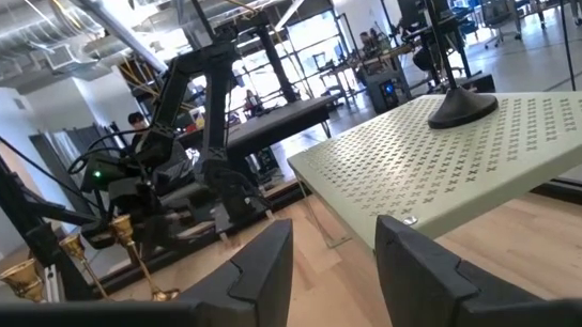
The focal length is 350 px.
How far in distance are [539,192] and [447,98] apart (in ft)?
0.68

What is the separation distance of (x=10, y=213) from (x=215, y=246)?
376 millimetres

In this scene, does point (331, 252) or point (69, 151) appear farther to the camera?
point (69, 151)

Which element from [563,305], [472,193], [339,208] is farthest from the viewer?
[339,208]

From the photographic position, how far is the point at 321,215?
64.5cm

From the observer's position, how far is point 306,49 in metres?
4.64

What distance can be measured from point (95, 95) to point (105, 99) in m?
0.14

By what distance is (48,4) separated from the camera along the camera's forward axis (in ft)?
11.97

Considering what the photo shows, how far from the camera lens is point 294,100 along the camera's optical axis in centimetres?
151.9

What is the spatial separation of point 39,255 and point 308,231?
521mm

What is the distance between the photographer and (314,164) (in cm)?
41.4

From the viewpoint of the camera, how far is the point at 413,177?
266mm

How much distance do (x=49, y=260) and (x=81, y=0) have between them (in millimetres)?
2910

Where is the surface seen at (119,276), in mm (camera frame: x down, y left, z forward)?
(241, 365, 742)

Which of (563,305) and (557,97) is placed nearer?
(563,305)

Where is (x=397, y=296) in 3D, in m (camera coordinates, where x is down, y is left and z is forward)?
(0.034, -0.027, 0.086)

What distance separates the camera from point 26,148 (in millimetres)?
4844

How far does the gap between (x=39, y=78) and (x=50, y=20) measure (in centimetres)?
163.4

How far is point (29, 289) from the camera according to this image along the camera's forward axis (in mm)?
340

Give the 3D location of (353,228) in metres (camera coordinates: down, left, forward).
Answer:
(0.044, -0.042, 0.232)

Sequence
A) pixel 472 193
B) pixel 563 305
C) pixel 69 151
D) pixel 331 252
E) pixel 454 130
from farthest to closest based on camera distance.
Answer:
pixel 69 151 → pixel 331 252 → pixel 454 130 → pixel 472 193 → pixel 563 305

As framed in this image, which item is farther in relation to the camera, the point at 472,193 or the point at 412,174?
the point at 412,174

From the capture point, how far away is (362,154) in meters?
0.37
